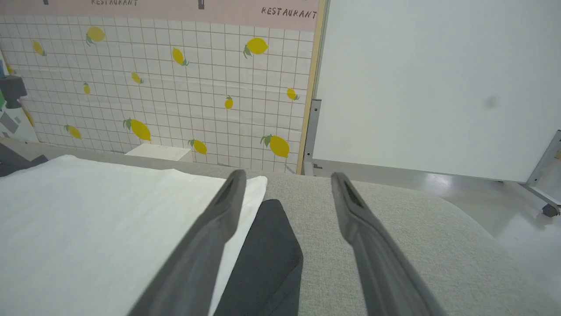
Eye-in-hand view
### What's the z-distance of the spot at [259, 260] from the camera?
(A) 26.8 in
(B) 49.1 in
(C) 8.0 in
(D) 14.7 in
(C)

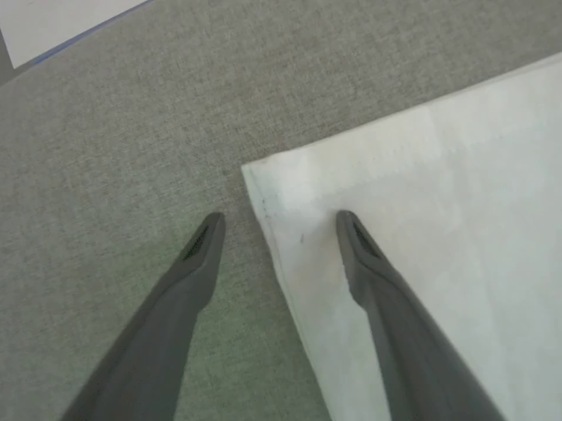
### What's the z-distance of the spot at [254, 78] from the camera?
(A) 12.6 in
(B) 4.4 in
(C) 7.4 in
(B)

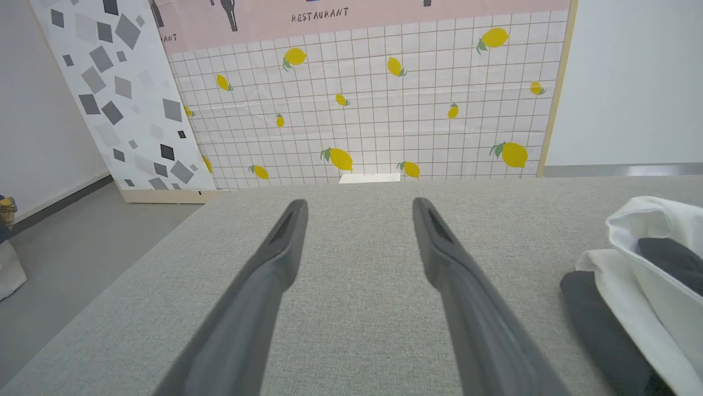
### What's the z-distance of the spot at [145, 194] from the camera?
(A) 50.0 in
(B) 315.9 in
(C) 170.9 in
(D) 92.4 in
(A)

